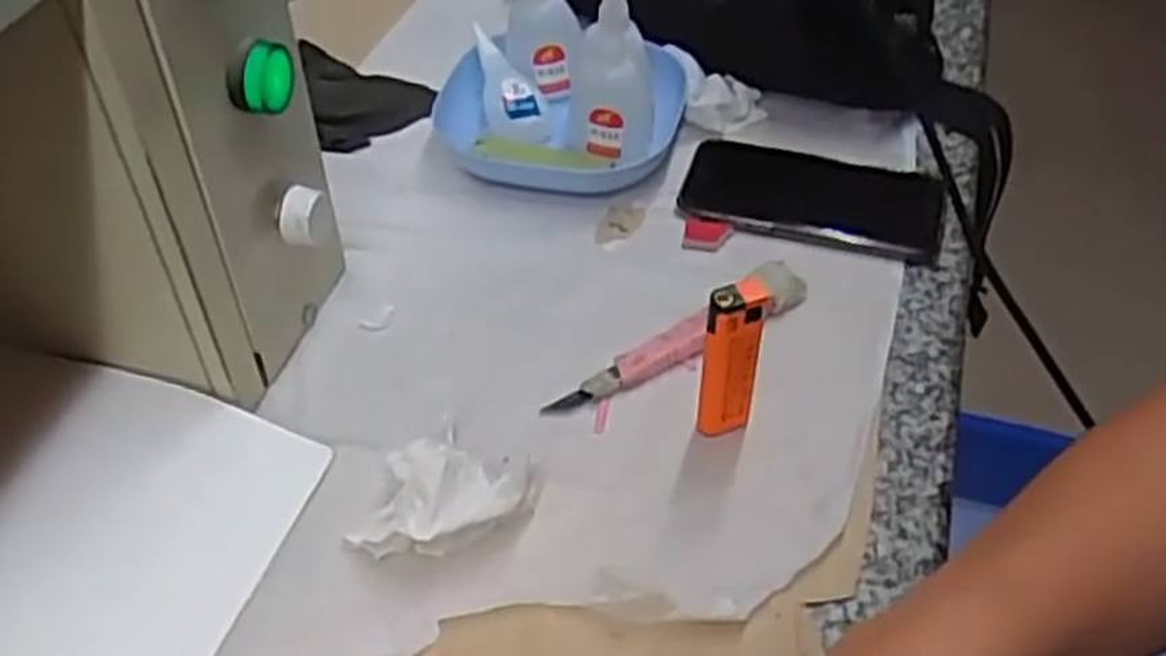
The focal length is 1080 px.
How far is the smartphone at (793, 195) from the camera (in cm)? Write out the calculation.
Opposite edges: (686, 172), (942, 224)
True size parallel to the image plane ≈ 14.3 cm
Apparent size = √((942 - 686)² + (224 - 172)²) = 261 px
Distance from the camera = focal length · true size / apparent size = 1080 · 14.3 / 261 = 59.2 cm
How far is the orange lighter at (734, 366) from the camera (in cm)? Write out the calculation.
Opposite edges: (745, 276), (713, 435)
True size parallel to the image plane ≈ 6.8 cm
Apparent size = √((745 - 713)² + (435 - 276)²) = 162 px
Distance from the camera = focal length · true size / apparent size = 1080 · 6.8 / 162 = 45.3 cm
